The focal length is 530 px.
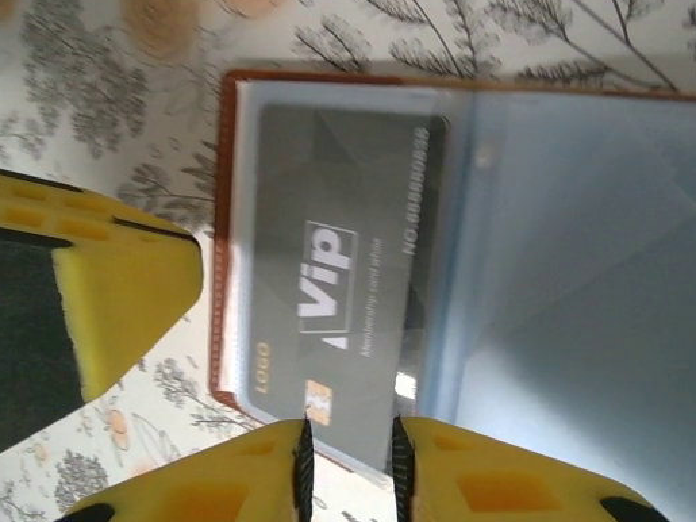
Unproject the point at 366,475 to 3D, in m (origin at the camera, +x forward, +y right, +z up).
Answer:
(0.138, 0.005, -0.055)

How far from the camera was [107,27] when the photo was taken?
18.1cm

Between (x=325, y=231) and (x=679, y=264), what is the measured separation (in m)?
0.07

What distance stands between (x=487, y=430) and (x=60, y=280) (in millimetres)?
93

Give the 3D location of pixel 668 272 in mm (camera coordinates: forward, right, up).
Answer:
(92, 56, -2)

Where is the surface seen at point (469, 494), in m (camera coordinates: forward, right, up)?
(0.072, 0.016, -0.031)

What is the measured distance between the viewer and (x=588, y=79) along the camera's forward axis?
10.2 cm

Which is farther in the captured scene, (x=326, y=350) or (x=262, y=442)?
(x=326, y=350)

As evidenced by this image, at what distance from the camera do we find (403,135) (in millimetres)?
115

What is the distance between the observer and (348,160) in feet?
0.41

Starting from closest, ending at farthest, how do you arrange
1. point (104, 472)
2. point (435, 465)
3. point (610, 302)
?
point (435, 465), point (610, 302), point (104, 472)

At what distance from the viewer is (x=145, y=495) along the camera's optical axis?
0.07 metres

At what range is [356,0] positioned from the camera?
12.6 cm

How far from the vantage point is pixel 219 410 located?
0.597 feet

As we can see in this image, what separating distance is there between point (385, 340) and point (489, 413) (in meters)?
0.03

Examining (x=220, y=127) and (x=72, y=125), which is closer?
(x=220, y=127)

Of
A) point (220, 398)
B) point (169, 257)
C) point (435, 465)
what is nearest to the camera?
point (435, 465)

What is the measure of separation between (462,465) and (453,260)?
0.166 feet

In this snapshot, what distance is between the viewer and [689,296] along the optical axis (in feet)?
0.30

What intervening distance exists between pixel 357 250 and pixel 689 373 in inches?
2.78

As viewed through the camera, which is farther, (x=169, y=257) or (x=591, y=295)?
(x=169, y=257)

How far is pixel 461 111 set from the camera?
11.2 centimetres

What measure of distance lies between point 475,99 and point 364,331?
60mm
